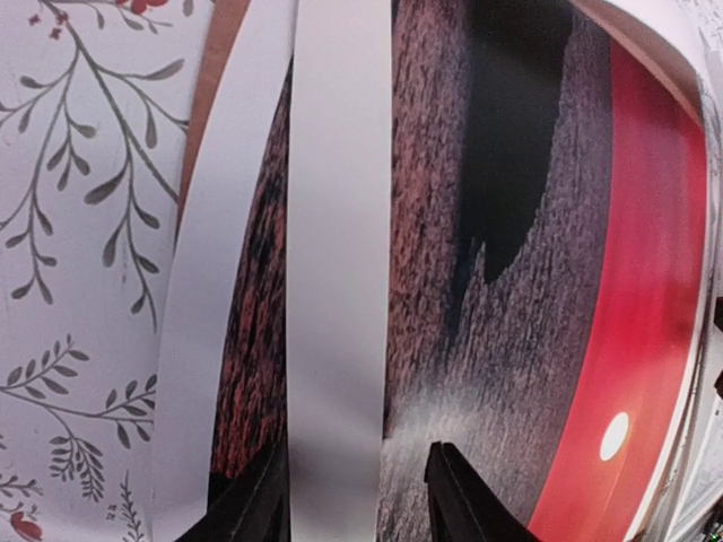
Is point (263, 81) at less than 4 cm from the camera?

no

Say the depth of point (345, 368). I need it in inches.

About 3.9 in.

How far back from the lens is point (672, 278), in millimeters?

Looks like 164 mm.

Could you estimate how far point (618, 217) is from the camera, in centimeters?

14.0 cm, roughly.

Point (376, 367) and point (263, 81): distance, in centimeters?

Straight line: 8.2 cm.

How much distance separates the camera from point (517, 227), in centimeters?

It's roughly 11.9 cm from the lens.

